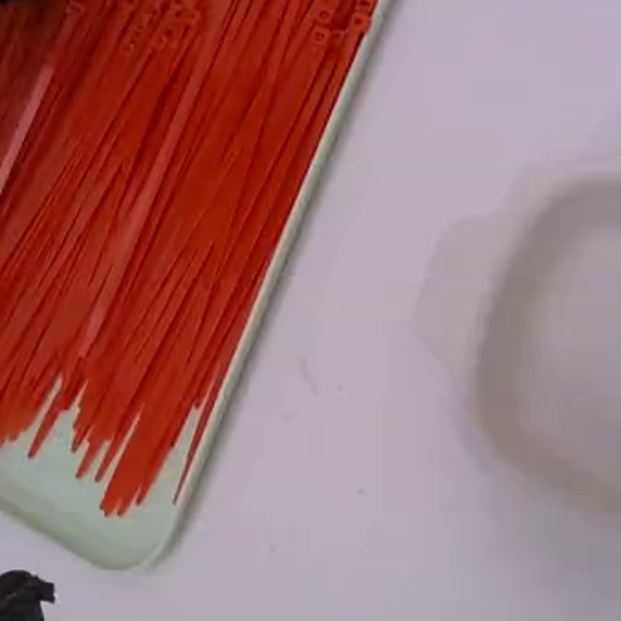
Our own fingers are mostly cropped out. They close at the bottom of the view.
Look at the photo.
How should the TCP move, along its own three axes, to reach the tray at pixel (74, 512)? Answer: 163 mm to the left; 168 mm down; 225 mm forward
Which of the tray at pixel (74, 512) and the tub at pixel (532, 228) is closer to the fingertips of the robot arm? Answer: the tub
